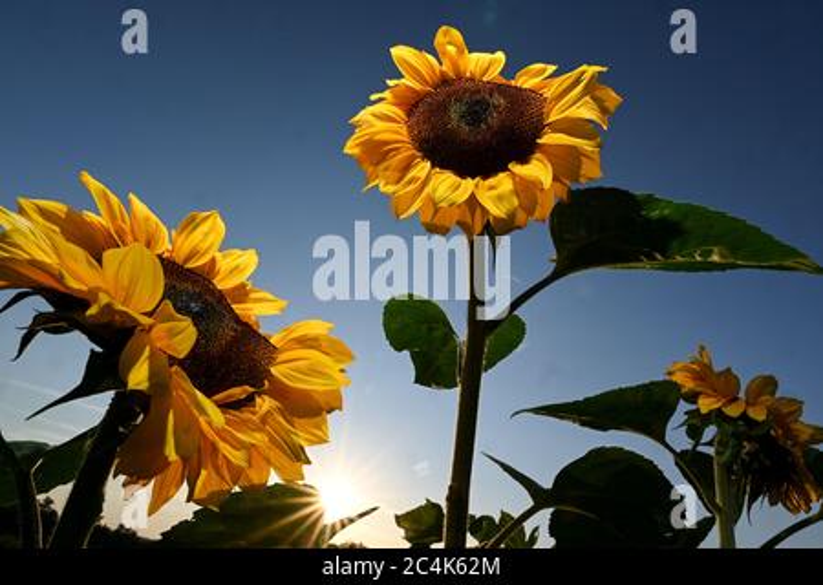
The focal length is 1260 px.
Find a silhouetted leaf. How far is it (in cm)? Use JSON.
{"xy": [620, 410], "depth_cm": 101.2}
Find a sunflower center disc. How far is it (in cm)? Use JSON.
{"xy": [476, 127], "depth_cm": 95.2}
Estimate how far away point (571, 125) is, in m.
0.91
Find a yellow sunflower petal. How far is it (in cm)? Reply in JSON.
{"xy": [134, 276], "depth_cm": 64.2}
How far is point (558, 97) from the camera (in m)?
0.93
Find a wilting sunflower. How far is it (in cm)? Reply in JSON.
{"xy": [481, 136], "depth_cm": 94.7}
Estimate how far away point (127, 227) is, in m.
0.79
